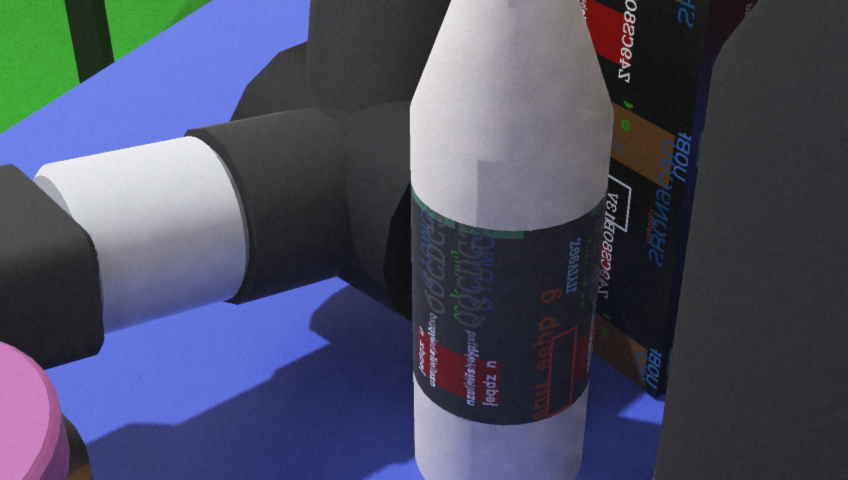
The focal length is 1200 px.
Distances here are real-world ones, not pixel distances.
The spot at (389, 110) and the spot at (510, 169) sit about 94 mm from each other.
The spot at (319, 103) and the spot at (379, 97) sit about 24 mm from each other.
The spot at (701, 88) and the spot at (536, 233) sit about 81 mm from each other.
The scene depth at the spot at (379, 97) is 418 mm.
Between the spot at (319, 103) and the spot at (815, 477), the object deeper in the scene is the spot at (319, 103).
The depth of the spot at (536, 233) is 344 mm.
Seen from the camera, the spot at (510, 169) lies at a depth of 332 mm.
From the viewpoint of this photo, the spot at (701, 88) is 381 mm away.
